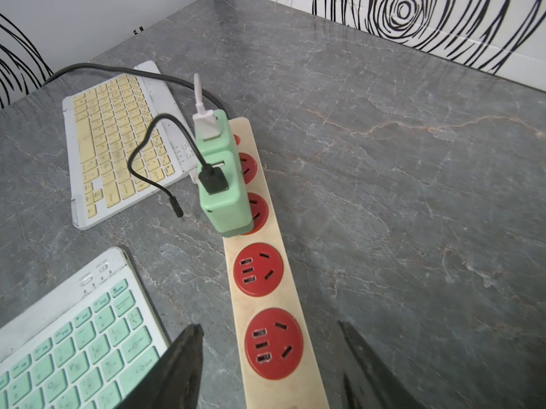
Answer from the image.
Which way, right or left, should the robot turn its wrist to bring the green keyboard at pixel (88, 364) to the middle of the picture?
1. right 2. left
2.
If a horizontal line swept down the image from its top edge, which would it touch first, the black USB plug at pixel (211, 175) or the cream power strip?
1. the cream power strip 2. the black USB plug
2.
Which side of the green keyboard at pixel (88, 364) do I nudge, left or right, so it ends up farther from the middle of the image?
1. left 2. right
2.
